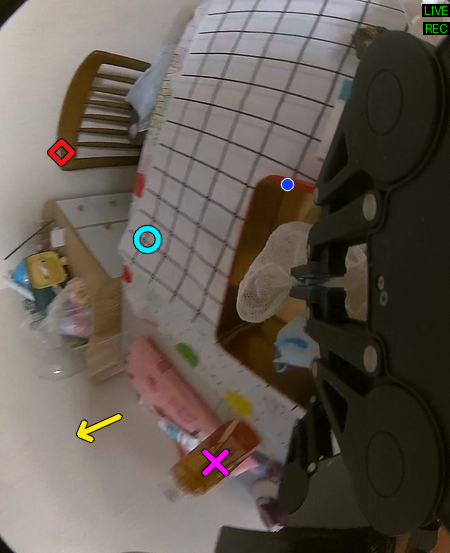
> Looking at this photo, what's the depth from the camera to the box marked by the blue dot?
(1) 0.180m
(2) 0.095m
1
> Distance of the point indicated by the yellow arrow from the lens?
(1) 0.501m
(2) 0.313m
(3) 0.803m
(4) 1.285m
1
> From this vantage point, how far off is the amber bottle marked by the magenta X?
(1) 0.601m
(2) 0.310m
2
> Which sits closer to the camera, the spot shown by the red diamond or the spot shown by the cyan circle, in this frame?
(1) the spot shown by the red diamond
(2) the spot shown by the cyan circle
2
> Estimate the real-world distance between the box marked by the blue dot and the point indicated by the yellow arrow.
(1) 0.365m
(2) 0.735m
2
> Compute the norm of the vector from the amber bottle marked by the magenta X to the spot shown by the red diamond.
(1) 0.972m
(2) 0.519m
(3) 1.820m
1
